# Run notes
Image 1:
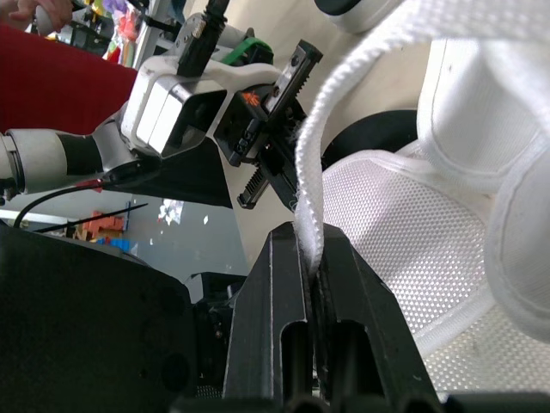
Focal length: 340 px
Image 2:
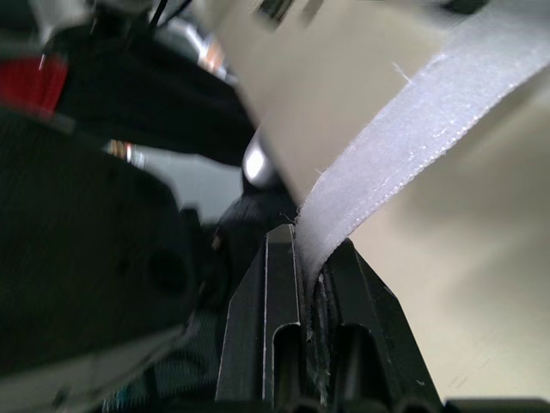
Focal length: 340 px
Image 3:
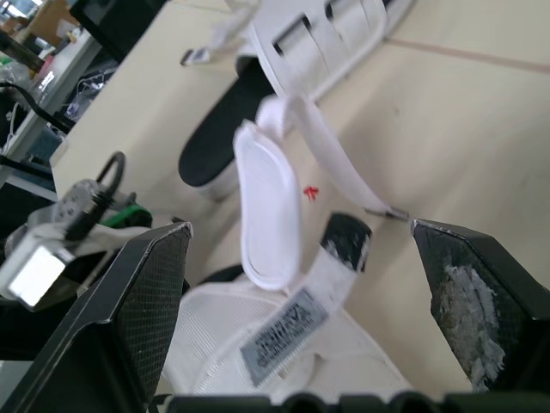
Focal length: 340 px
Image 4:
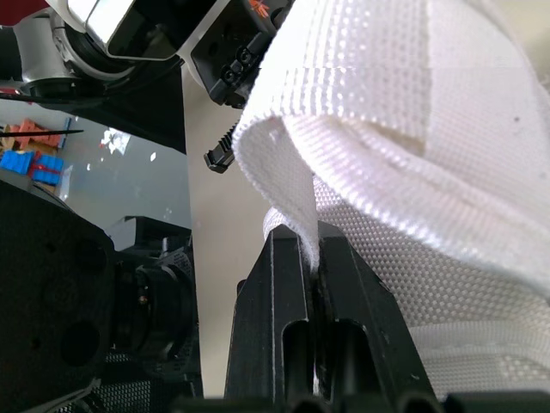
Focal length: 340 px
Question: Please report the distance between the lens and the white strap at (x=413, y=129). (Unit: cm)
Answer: 5.9

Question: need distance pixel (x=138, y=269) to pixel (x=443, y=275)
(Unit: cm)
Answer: 32.7

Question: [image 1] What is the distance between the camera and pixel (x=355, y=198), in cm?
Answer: 18.7

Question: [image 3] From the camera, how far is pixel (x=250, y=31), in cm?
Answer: 25.2

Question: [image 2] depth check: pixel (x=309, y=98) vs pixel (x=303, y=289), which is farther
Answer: pixel (x=309, y=98)

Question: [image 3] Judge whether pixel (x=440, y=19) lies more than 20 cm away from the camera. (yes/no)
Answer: Yes.

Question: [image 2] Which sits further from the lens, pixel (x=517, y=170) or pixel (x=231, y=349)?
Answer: pixel (x=517, y=170)

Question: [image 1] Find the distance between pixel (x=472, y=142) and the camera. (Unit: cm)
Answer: 13.6

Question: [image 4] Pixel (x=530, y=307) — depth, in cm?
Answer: 7.5

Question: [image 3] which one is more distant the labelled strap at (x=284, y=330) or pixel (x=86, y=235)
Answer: pixel (x=86, y=235)

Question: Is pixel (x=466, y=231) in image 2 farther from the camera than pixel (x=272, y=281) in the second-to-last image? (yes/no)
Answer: No.

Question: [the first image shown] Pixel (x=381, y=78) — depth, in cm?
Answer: 20.9

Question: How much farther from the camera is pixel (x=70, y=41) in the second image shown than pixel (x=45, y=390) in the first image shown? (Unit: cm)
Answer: 5.6

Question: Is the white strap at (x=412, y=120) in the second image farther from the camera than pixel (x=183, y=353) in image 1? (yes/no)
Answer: No.

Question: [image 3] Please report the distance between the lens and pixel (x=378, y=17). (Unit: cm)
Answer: 23.6

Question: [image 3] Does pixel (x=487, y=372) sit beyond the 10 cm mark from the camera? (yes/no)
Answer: No.

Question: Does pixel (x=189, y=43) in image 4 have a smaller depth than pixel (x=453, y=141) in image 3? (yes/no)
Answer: Yes.

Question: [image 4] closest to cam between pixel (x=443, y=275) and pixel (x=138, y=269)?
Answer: pixel (x=443, y=275)

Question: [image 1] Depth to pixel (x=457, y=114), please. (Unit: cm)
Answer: 14.4

